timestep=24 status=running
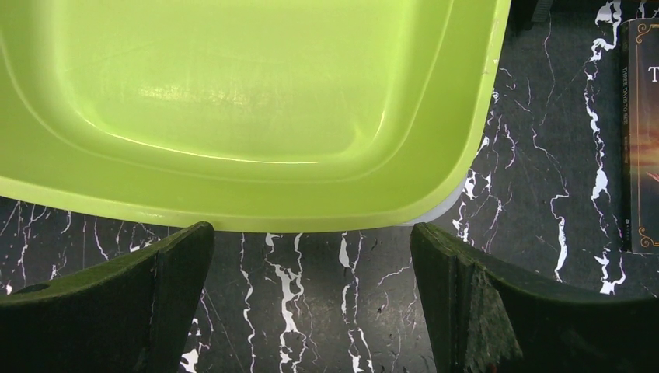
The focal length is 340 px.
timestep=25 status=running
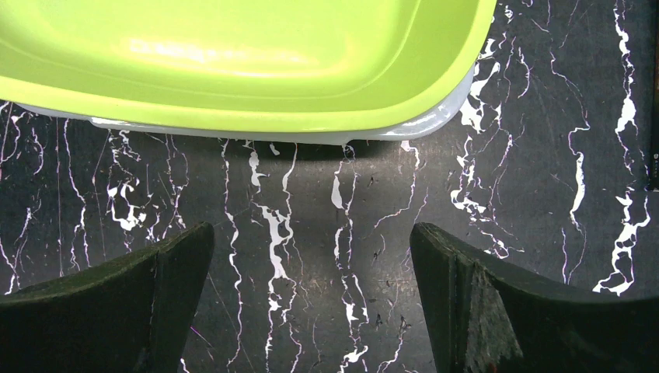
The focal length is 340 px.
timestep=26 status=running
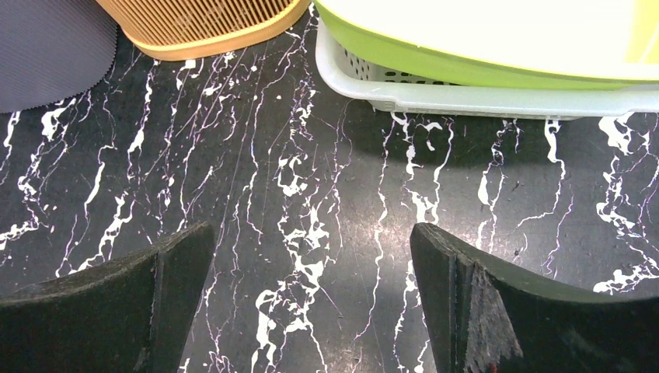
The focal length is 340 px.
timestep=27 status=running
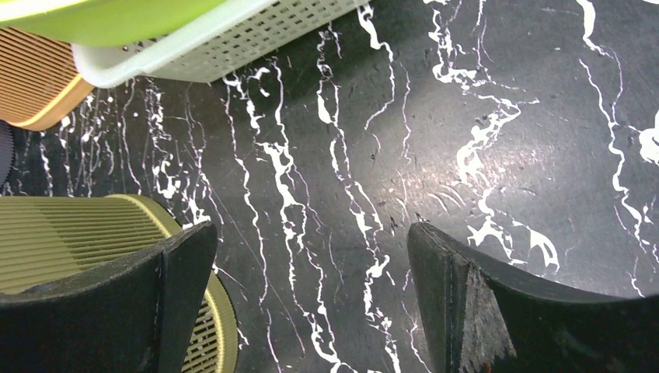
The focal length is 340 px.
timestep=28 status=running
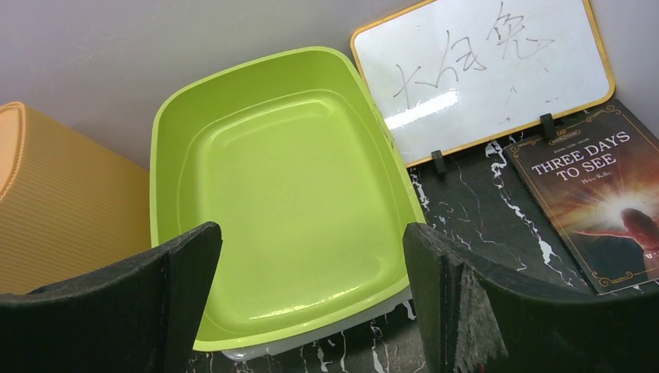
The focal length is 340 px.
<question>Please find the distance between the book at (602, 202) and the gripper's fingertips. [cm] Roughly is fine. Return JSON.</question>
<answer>{"answer_cm": 41}</answer>
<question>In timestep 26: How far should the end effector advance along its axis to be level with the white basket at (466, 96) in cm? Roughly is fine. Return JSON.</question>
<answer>{"answer_cm": 11}</answer>
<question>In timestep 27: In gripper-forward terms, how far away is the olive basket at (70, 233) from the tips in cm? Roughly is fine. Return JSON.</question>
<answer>{"answer_cm": 6}</answer>
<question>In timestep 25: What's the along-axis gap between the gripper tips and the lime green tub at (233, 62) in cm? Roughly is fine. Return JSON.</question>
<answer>{"answer_cm": 11}</answer>
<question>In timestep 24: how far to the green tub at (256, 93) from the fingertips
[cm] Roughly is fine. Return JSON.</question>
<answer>{"answer_cm": 13}</answer>
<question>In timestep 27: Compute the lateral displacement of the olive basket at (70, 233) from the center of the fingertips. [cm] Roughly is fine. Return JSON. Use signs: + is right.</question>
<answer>{"right_cm": -19}</answer>
